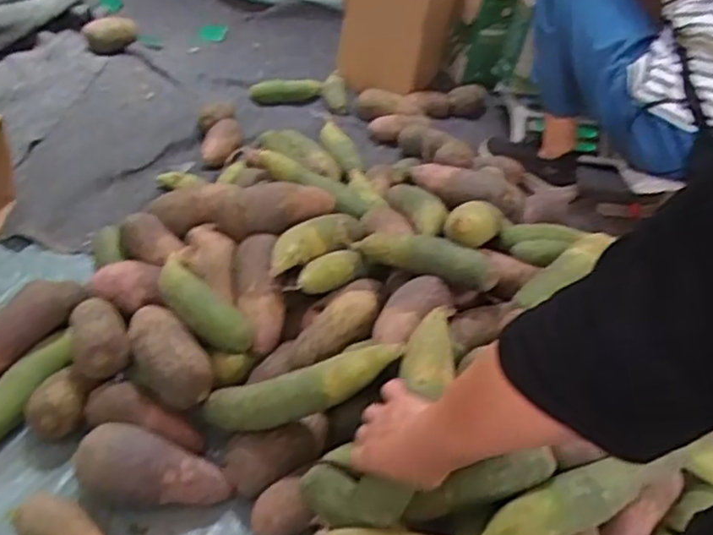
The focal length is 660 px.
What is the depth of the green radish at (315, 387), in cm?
73.8
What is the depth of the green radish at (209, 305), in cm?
84.1
